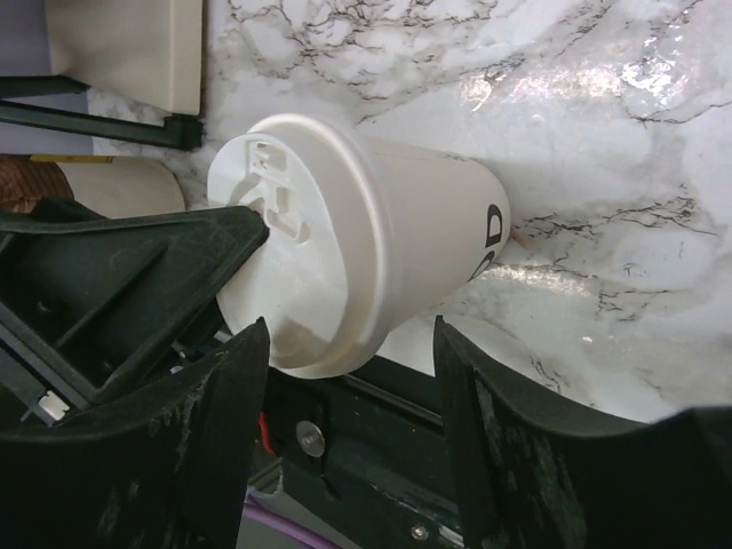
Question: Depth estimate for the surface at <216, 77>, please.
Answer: Roughly 0.332m from the viewpoint.

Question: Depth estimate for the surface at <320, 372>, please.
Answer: Roughly 0.147m from the viewpoint.

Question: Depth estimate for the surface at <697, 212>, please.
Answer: Roughly 0.174m from the viewpoint.

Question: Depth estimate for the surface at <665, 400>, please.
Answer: Roughly 0.194m from the viewpoint.

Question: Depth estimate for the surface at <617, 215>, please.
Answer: Roughly 0.191m from the viewpoint.

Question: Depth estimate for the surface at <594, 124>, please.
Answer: Roughly 0.189m from the viewpoint.

